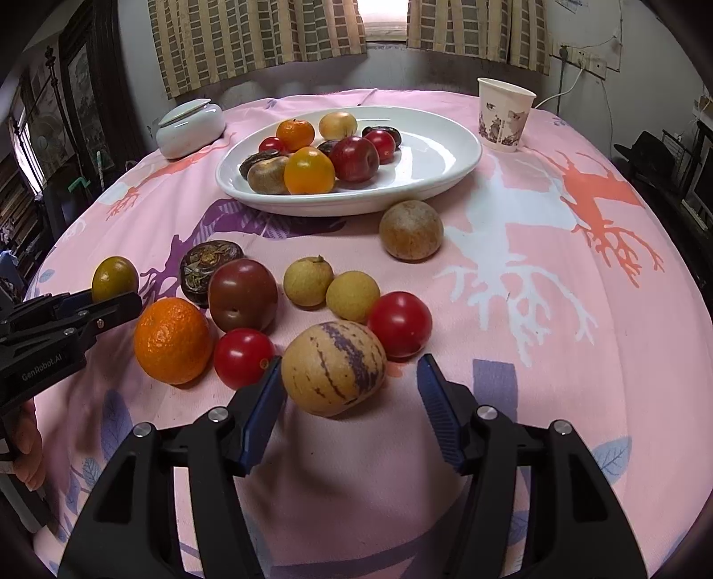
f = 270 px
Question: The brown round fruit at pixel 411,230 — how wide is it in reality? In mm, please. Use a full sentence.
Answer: To fit around the brown round fruit at pixel 411,230, the fingers should spread 40 millimeters.

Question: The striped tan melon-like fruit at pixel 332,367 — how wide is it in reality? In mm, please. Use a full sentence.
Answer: To fit around the striped tan melon-like fruit at pixel 332,367, the fingers should spread 39 millimeters.

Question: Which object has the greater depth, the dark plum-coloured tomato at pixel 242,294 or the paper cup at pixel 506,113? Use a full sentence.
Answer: As for the dark plum-coloured tomato at pixel 242,294 and the paper cup at pixel 506,113, the farther away is the paper cup.

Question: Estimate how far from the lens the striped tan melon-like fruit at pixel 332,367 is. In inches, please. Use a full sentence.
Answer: The depth of the striped tan melon-like fruit at pixel 332,367 is 3.5 inches.

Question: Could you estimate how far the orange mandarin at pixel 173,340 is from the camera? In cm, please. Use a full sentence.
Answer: Looking through the camera, the orange mandarin at pixel 173,340 is about 10.6 centimeters away.

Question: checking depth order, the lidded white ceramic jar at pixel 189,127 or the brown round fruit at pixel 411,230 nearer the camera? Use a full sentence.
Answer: Between the lidded white ceramic jar at pixel 189,127 and the brown round fruit at pixel 411,230, the one more in the foreground is the brown round fruit.

